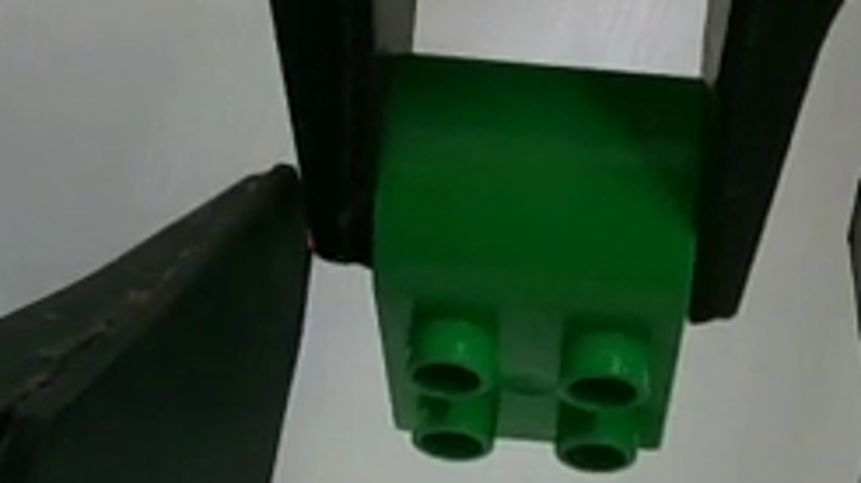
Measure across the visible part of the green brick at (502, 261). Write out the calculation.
Real size ≈ 3.1 cm
Endpoints: (377, 252), (691, 276)
Size in the image = √((691 - 377)² + (276 - 252)²) = 315 px
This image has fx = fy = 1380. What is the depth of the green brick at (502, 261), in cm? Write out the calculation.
Depth = focal length × real size / size in the image = 1380 × 3.1 / 315 = 13.6 cm
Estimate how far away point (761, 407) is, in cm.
41.7
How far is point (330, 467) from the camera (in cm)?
34.8
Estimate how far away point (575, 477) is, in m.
0.381
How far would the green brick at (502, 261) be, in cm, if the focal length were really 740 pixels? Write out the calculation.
Depth = focal length × real size / size in the image = 740 × 3.1 / 315 = 7.3 cm
